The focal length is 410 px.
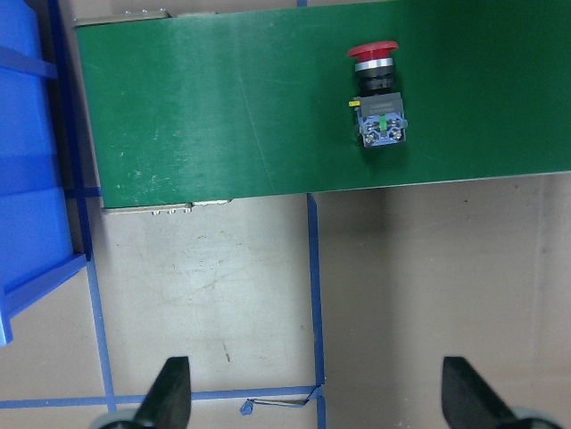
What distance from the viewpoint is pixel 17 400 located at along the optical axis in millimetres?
470

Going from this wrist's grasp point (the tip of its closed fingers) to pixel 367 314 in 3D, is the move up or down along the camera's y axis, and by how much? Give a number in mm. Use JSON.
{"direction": "down", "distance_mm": 50}

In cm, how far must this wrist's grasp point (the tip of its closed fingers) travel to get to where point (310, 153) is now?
22.1

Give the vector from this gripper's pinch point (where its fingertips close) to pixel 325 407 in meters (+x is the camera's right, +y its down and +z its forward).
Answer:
(0.030, 0.161, 0.312)

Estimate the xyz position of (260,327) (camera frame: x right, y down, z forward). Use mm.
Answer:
(-30, 122, 456)

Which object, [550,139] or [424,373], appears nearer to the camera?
[550,139]

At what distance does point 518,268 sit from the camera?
17.50 inches

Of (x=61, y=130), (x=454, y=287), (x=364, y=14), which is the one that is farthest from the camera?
(x=454, y=287)

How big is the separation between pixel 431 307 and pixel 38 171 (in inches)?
16.43

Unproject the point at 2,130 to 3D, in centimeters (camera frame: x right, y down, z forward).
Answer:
(-23.1, -7.0, 33.3)

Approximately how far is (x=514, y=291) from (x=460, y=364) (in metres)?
0.367

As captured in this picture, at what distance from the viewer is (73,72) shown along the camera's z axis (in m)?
0.407

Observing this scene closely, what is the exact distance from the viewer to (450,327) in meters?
0.456

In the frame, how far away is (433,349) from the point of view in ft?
1.511

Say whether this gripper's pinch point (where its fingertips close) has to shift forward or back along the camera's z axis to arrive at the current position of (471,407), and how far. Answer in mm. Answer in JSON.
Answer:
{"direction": "back", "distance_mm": 38}

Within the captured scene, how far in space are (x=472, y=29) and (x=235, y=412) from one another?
45.2 cm

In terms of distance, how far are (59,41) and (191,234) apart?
8.95 inches

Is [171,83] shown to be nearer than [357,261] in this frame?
Yes

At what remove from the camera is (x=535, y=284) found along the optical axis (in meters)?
0.448

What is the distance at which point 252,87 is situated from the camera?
0.343m

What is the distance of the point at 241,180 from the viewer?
0.355 metres

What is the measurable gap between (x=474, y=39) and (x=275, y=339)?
347mm

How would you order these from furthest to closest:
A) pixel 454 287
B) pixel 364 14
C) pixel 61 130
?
pixel 454 287 → pixel 61 130 → pixel 364 14

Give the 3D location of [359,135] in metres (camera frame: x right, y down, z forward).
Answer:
(0.058, -0.065, 0.335)

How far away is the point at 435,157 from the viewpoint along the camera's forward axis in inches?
13.87

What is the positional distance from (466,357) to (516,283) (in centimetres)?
9.9

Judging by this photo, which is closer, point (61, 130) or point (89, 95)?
point (89, 95)
